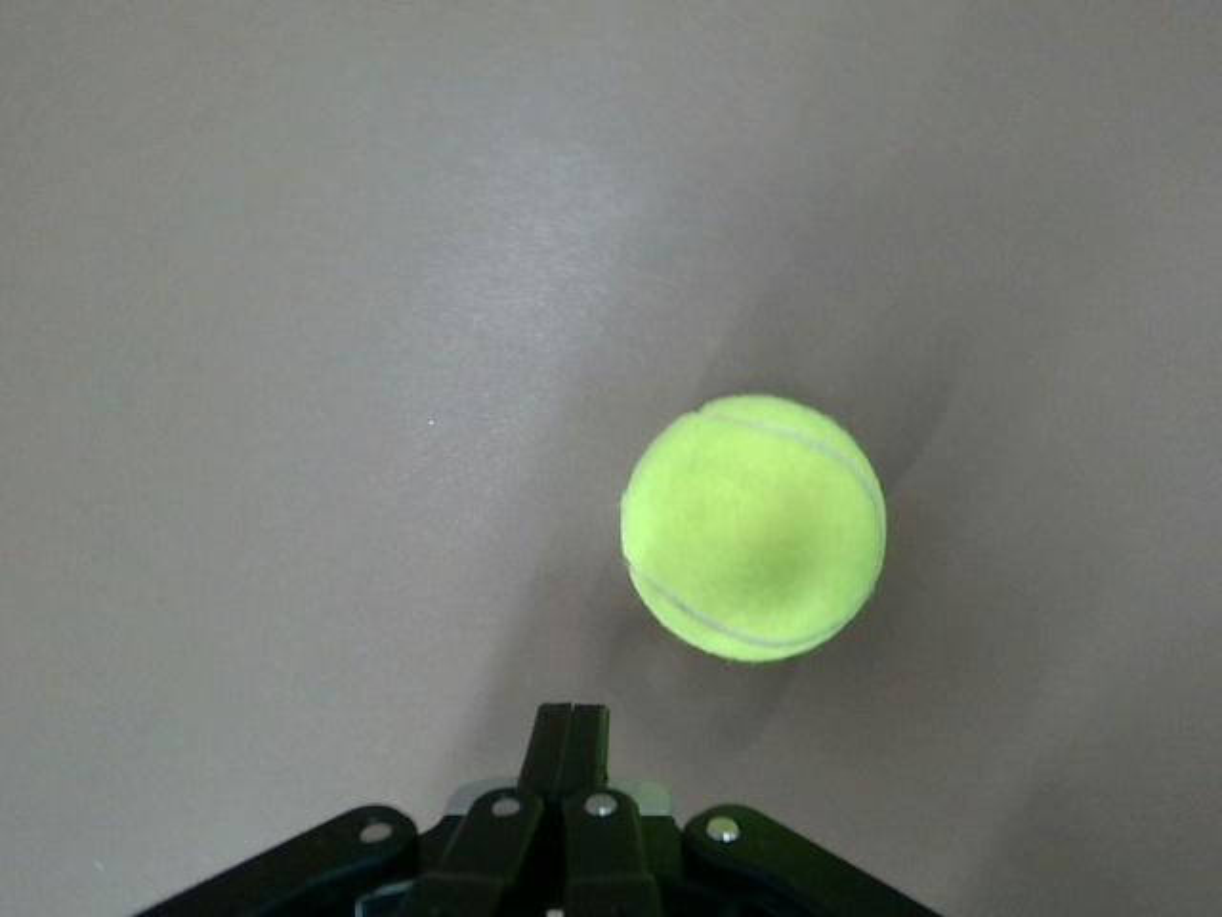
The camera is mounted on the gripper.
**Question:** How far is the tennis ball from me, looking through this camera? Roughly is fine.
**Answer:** 6 inches

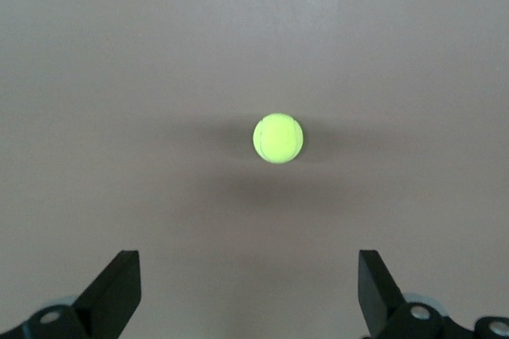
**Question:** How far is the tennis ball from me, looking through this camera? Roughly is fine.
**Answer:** 19 inches

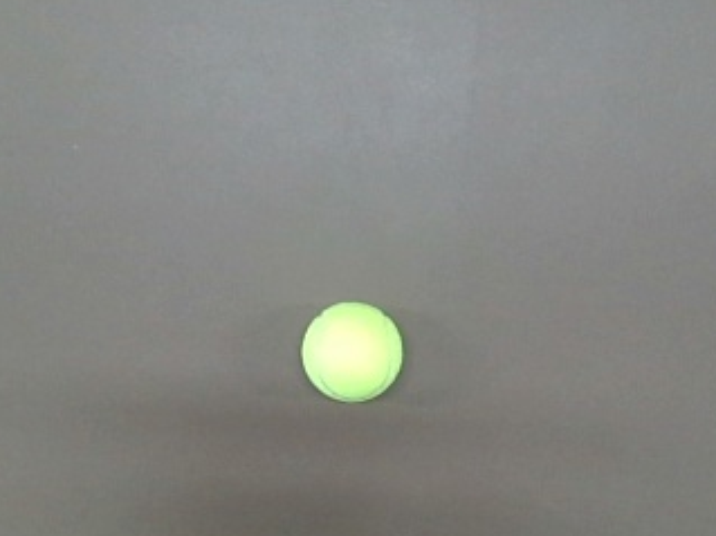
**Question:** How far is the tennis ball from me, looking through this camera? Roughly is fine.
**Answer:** 22 inches

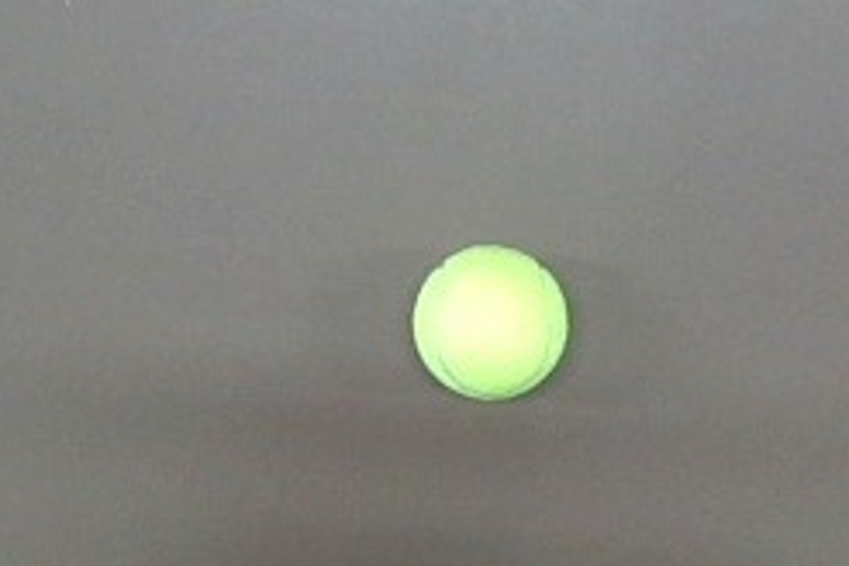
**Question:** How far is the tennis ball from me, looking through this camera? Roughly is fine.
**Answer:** 22 inches

